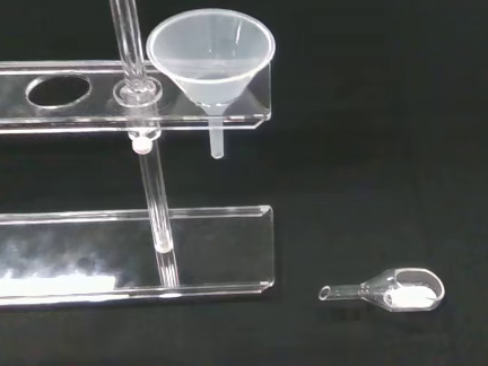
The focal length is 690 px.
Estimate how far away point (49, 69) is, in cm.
52.8
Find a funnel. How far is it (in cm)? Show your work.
Position in the image: (211, 60)
Endpoints: (184, 94), (272, 37)
Size in pixels = √((272 - 184)² + (94 - 37)²) = 105 px
True size ≈ 7.7 cm
Distance from the camera = focal length · true size / size in pixels = 690 · 7.7 / 105 = 50.6 cm
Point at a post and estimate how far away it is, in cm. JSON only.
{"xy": [132, 33], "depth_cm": 48.4}
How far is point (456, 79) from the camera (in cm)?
85.8
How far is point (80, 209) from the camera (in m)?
0.671
